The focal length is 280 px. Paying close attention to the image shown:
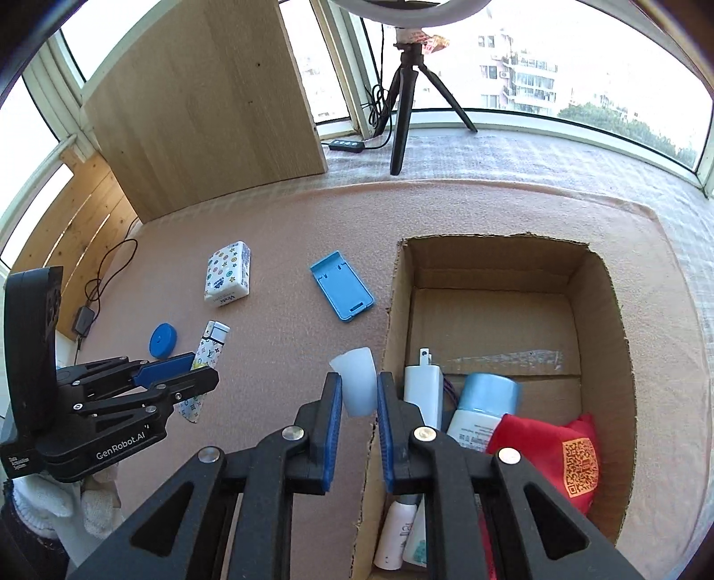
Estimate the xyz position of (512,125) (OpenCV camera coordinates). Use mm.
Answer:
(273, -327, 348)

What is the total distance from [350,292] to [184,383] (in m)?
0.166

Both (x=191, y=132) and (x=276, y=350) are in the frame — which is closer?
(x=276, y=350)

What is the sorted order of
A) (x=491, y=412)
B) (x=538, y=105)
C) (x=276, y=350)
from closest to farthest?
(x=491, y=412) < (x=276, y=350) < (x=538, y=105)

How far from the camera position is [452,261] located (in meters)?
0.210

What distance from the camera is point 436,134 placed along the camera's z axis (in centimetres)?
38.8

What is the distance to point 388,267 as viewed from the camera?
271 millimetres

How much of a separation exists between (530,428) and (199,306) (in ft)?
1.206

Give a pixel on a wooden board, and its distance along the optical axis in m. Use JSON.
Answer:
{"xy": [210, 103], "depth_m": 0.300}

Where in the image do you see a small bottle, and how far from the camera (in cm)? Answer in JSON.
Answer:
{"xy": [395, 536], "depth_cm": 13.3}

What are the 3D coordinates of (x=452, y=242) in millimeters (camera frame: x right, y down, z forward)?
(71, -51, 194)

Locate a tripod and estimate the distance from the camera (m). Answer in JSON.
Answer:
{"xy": [408, 94], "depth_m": 0.275}

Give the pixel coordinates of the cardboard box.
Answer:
(598, 286)

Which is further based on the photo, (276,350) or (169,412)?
(276,350)

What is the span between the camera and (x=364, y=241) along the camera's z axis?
0.968 ft

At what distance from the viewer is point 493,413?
0.155 meters

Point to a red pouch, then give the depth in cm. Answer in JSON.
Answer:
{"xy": [549, 455], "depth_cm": 10.9}

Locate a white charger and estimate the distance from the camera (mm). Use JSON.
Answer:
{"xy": [422, 393], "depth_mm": 165}

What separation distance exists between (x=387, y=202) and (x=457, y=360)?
21.0 cm

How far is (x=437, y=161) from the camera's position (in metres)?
0.347

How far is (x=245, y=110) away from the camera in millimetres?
312

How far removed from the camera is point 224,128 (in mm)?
339

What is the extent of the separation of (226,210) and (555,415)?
0.523 metres
